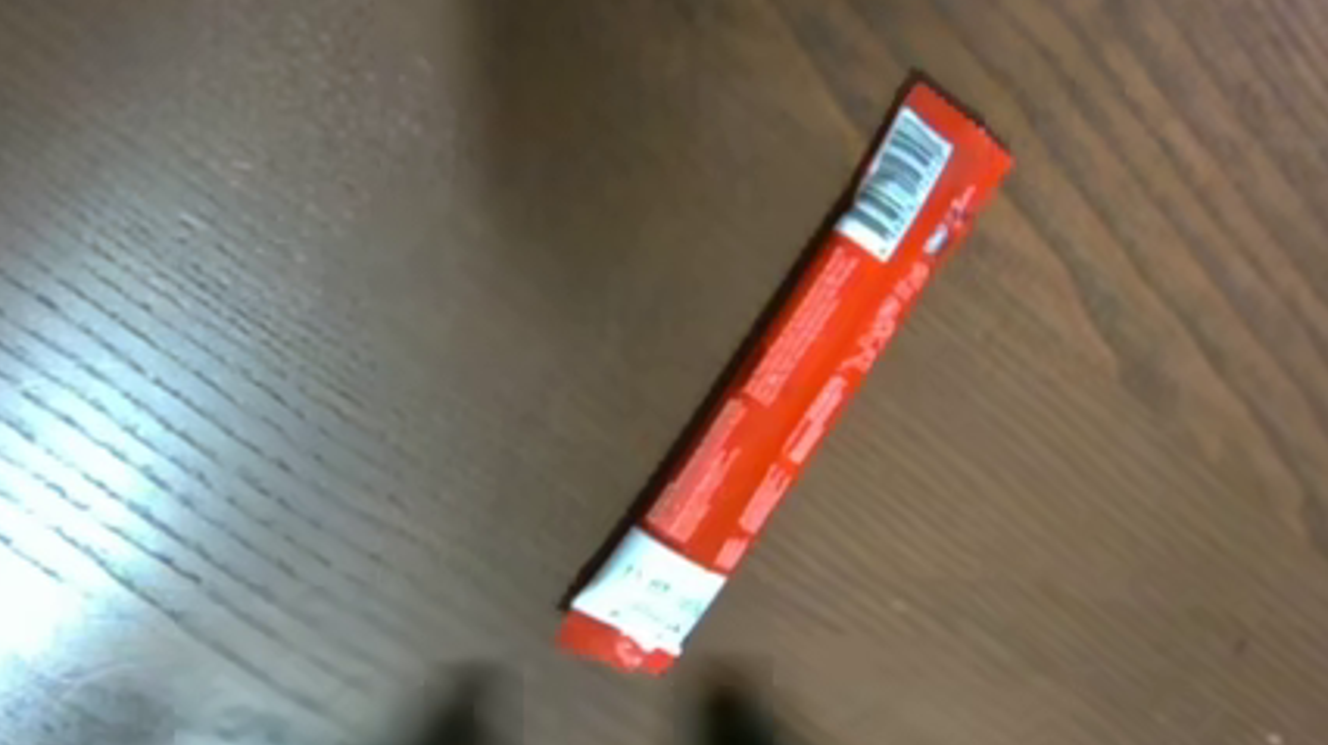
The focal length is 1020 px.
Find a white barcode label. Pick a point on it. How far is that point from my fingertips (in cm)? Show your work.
Where the fingertips would meet: at (571, 707), depth ≈ 9.5 cm
White barcode label: at (896, 191), depth ≈ 23.3 cm
Ahead = object depth - fingertip depth = 23.3 - 9.5 = 13.8 cm
Right of the fingertips ≈ 7.3 cm
Down from the fingertips ≈ -7.0 cm
Distance = sqrt(ahead^2 + right^2 + down^2) = sqrt(13.8^2 + 7.3^2 + (-7.0)^2) = 17.1 cm
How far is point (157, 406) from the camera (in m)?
0.218
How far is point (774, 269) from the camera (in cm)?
24.1
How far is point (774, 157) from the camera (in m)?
0.235
